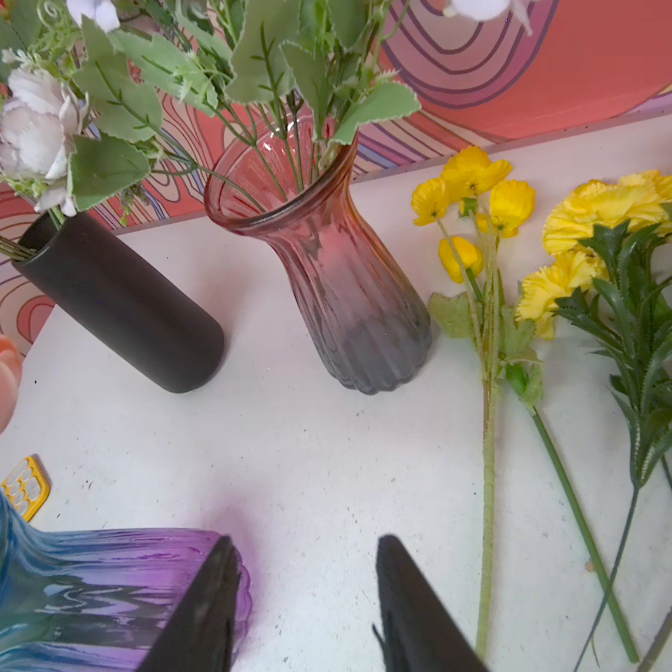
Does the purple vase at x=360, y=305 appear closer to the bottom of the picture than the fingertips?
nope
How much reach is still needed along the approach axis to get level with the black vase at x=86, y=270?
27.5 cm
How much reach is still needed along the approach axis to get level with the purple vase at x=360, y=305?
20.8 cm
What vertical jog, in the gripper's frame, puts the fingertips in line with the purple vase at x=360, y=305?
down: 2.6 cm
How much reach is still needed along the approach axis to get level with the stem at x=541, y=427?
17.2 cm
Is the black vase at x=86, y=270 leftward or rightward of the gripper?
left
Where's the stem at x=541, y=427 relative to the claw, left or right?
right
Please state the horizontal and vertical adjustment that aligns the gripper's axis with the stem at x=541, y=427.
right: 17.4 cm, down: 10.2 cm
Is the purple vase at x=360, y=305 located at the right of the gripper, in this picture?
yep
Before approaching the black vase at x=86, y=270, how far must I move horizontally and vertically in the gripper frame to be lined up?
left: 19.7 cm, down: 2.4 cm
